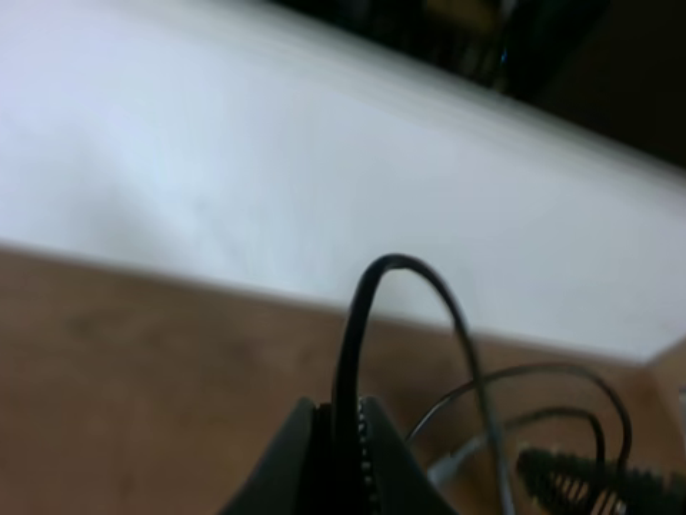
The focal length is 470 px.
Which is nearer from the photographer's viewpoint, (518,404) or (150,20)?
(150,20)

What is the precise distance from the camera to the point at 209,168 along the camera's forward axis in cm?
52.9

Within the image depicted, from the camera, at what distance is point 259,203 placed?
57.6 cm

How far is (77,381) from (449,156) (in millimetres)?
501

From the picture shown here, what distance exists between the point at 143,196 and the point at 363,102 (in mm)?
281

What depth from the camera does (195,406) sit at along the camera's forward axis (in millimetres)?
555

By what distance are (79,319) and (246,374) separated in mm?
217

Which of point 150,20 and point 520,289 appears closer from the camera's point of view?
point 150,20

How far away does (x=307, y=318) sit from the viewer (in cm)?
71.6

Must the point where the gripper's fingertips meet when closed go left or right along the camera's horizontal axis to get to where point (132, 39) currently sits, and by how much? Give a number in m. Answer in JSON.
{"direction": "left", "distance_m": 0.191}

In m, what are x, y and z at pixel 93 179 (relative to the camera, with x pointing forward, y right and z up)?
(0.525, -0.285, 0.089)

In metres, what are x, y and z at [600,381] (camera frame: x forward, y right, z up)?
(0.920, 0.513, -0.246)

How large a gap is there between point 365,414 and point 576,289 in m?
0.81

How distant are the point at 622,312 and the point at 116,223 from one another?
86.2 centimetres

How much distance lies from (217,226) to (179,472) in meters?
0.29

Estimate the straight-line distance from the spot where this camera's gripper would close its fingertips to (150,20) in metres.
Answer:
0.44

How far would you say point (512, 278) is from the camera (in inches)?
29.31

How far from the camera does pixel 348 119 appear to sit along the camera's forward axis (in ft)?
1.65

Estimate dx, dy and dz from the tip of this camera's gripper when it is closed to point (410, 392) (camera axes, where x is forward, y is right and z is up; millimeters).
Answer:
(610, 105, -171)

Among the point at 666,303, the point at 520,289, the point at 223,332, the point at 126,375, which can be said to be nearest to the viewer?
the point at 126,375

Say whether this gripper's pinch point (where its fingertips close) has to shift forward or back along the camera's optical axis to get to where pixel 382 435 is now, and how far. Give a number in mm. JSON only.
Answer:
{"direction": "back", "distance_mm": 21}

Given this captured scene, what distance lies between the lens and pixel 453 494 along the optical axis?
62.2cm

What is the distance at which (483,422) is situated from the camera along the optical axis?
0.72 metres

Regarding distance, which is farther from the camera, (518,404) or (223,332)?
(518,404)

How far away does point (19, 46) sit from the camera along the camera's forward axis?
0.41 metres

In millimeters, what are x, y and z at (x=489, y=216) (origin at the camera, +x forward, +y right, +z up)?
(636, 200, 56)

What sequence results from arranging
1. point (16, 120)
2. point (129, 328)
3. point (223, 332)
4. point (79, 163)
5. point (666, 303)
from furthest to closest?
point (666, 303), point (223, 332), point (129, 328), point (79, 163), point (16, 120)
